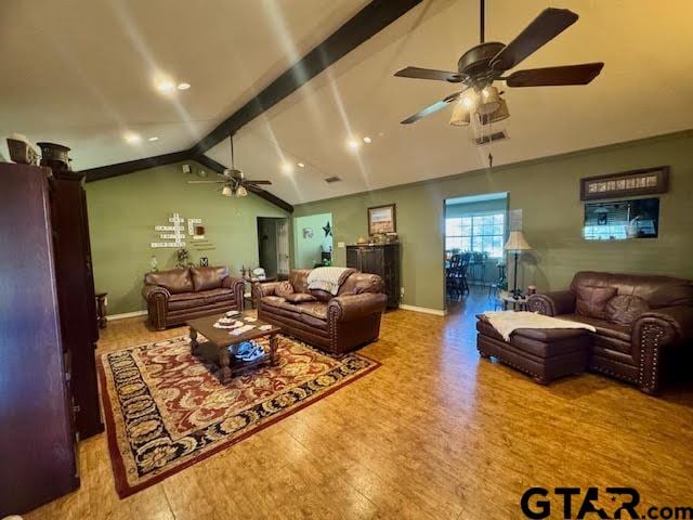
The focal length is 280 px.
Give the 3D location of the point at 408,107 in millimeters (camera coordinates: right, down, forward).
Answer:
(768, -1876, 3451)

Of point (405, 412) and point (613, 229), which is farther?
point (613, 229)

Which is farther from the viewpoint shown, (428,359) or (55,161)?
(428,359)

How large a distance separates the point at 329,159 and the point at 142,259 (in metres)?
4.42

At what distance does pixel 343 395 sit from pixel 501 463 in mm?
1256

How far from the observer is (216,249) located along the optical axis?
686cm

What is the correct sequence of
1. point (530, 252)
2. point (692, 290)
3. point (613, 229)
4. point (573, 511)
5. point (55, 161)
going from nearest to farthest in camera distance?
1. point (573, 511)
2. point (55, 161)
3. point (692, 290)
4. point (613, 229)
5. point (530, 252)

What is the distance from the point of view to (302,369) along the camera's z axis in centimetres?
301

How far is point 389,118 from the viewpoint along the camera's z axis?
3740 millimetres

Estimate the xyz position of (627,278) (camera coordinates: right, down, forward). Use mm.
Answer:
(3124, 211, 3111)

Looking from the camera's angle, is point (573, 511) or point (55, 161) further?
point (55, 161)

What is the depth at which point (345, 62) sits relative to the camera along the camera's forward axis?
113 inches

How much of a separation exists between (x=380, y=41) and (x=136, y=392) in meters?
3.99

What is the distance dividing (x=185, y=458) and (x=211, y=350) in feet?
5.29

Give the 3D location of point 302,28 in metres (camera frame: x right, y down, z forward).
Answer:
(-0.38, -2.01, 2.43)

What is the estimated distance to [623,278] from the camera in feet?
10.3

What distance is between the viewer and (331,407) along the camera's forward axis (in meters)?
2.33

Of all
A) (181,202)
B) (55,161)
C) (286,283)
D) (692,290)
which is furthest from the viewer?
(181,202)

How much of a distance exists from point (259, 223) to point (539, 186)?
7778 mm

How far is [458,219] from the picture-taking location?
337 inches

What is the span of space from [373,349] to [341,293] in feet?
3.15

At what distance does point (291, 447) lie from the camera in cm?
189

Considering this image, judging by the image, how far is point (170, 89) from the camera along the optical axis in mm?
3014
